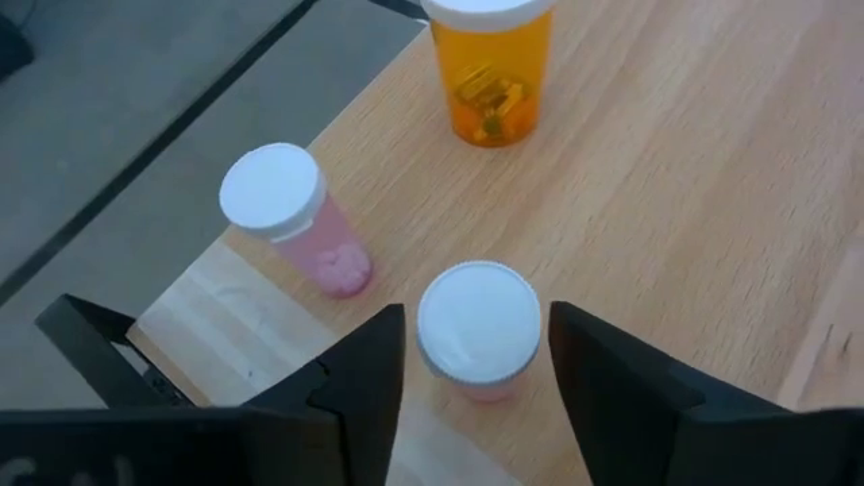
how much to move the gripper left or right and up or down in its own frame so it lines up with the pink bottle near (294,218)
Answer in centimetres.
Left 4.6 centimetres / up 2.5 centimetres.
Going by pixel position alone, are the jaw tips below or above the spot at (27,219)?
Below.
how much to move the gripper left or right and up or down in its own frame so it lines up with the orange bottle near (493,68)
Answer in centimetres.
Right 0.9 centimetres / up 6.2 centimetres.
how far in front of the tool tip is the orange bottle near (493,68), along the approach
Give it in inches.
2.5 inches.
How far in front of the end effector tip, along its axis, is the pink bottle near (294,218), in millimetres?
10 millimetres.
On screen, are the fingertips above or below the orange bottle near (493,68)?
Below.
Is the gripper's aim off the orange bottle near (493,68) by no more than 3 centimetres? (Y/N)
N.
